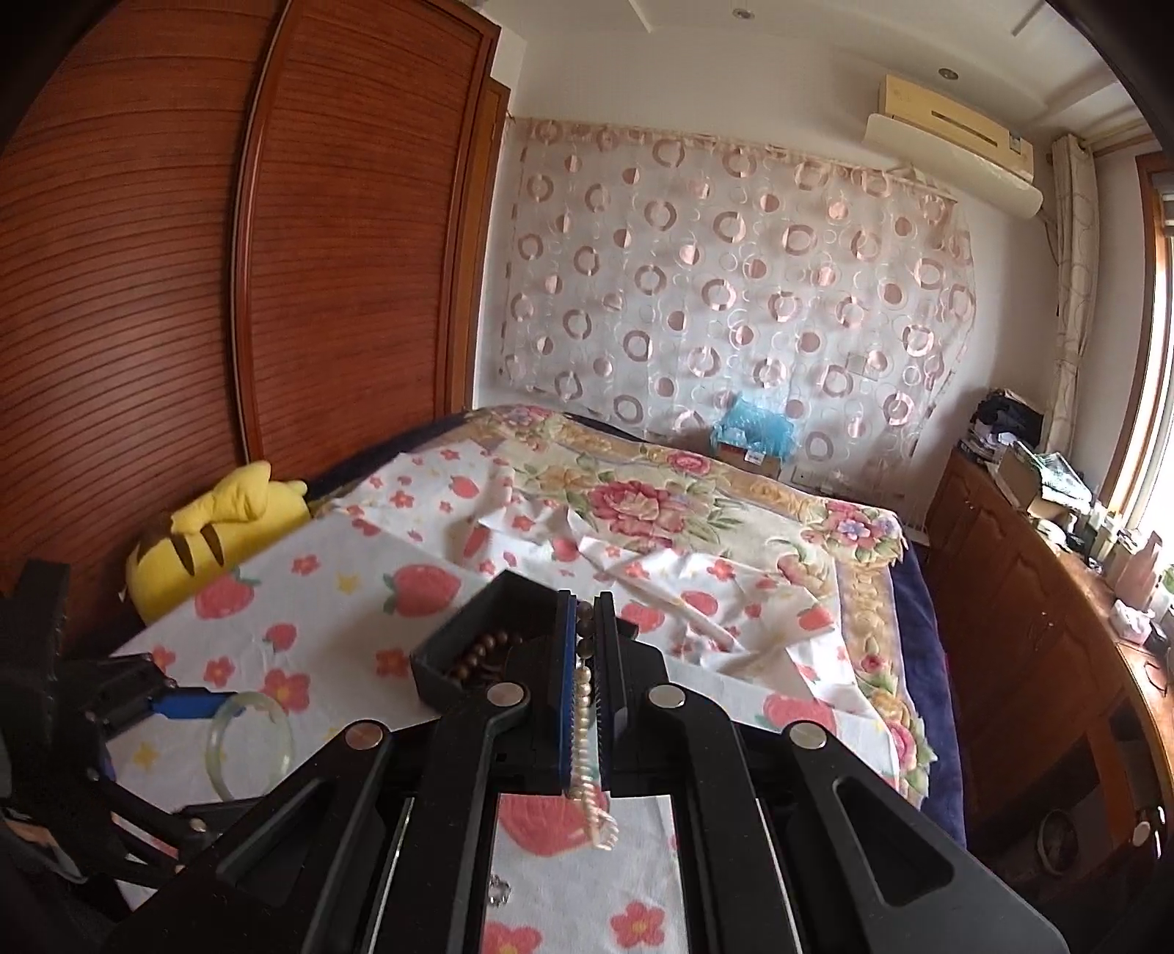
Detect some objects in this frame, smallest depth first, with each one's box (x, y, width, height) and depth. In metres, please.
- black box: [409, 570, 229, 143]; 0.384 m
- patterned curtain: [498, 120, 478, 386]; 1.881 m
- blue plastic bag: [710, 394, 85, 67]; 1.954 m

